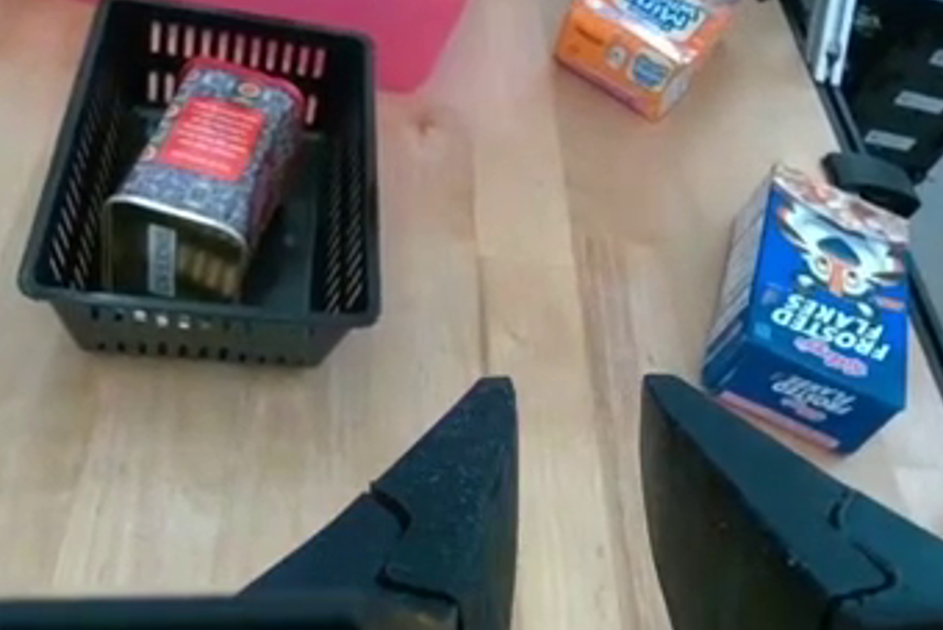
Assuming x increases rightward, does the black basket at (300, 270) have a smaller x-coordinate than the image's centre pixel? yes
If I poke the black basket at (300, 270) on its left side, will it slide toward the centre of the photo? yes
